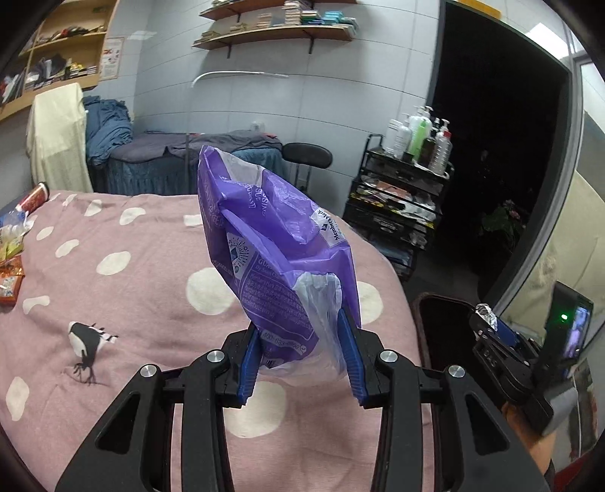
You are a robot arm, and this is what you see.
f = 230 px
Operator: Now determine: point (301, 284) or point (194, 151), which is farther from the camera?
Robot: point (194, 151)
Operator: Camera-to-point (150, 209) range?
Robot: around 43.5 centimetres
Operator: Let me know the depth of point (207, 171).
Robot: around 9.3 centimetres
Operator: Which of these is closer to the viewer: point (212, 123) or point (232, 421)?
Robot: point (232, 421)
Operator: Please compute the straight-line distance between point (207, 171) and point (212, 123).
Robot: around 192.3 centimetres
